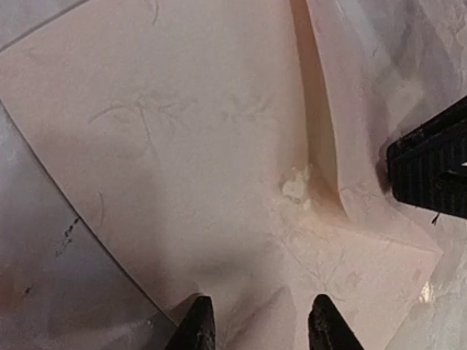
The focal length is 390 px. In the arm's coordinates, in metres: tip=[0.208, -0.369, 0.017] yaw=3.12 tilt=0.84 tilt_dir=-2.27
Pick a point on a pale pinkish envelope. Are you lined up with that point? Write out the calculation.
Pale pinkish envelope: at (176, 102)
Where the gripper would land, going straight down: (240, 301)
Offset right in the picture ≈ -0.019 m
Offset up in the picture ≈ 0.056 m
Picture right, in the arm's axes = (cos(yaw), sin(yaw)) = (cos(3.12), sin(3.12)) = (-1.000, 0.022)
Picture up, in the arm's axes = (-sin(yaw), cos(yaw)) = (-0.022, -1.000)
Move = offset right × picture right + offset up × picture up = -0.019 × (-1.000, 0.022) + 0.056 × (-0.022, -1.000) = (0.018, -0.056) m
Target = tip + move = (0.208, -0.369) + (0.018, -0.056) = (0.226, -0.425) m
Length of the move = √(0.018² + (-0.056)²) = 0.059 m
Lined up (within 0.02 m)? 0.059 ≥ 0.02, so no
